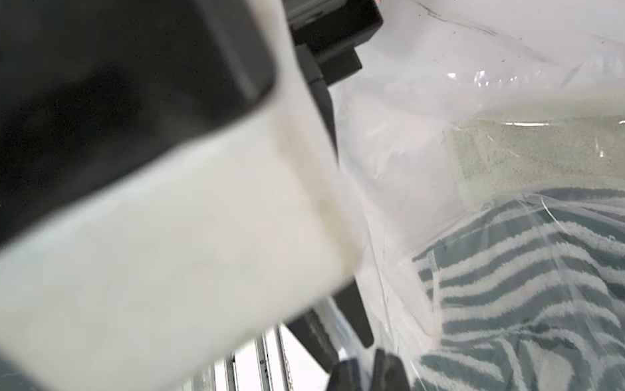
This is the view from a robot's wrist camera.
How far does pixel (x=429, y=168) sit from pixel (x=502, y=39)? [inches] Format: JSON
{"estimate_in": 7.1}
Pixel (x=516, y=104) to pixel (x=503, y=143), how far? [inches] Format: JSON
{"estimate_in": 1.9}
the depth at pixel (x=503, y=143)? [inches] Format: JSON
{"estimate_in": 16.4}
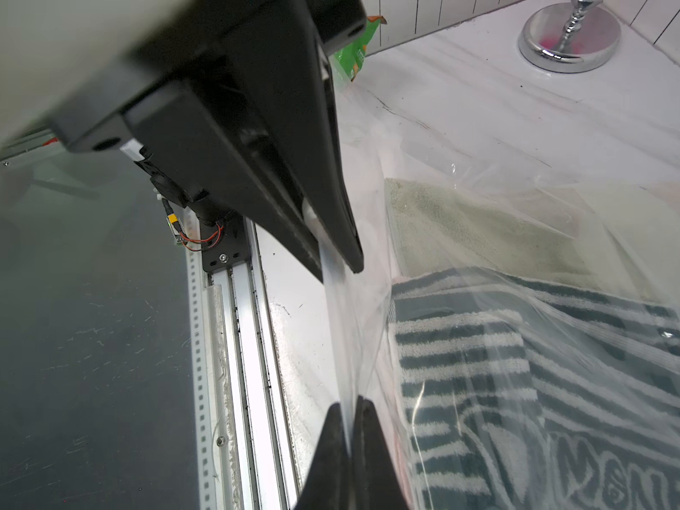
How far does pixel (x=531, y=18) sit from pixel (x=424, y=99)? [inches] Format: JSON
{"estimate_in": 10.3}
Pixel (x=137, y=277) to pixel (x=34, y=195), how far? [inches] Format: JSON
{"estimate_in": 11.7}
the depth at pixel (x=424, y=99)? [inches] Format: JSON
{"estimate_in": 19.7}
